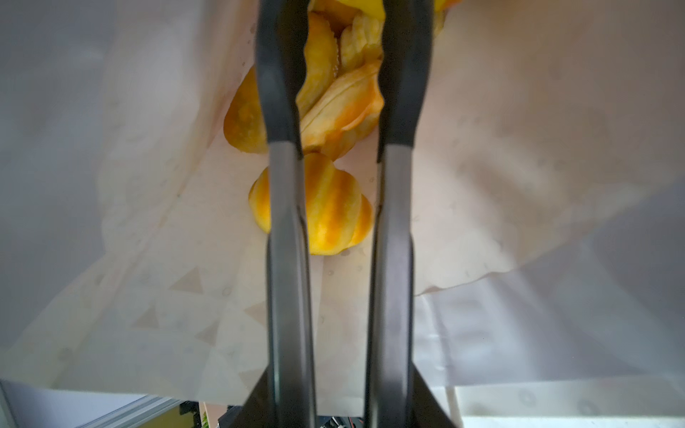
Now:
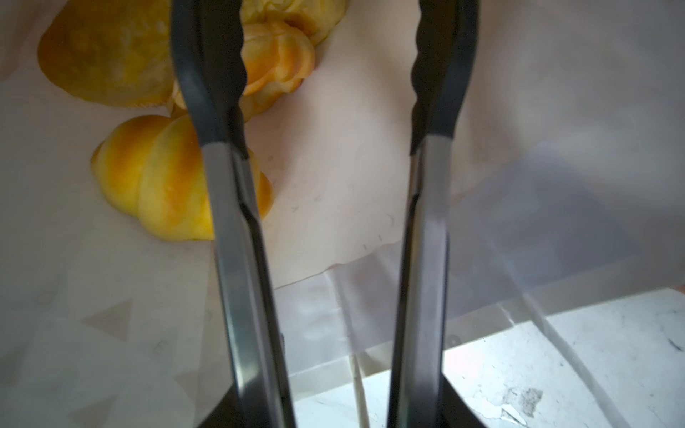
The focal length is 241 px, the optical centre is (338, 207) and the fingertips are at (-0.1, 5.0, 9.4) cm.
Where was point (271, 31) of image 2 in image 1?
[365, 73]
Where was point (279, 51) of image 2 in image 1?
[374, 89]
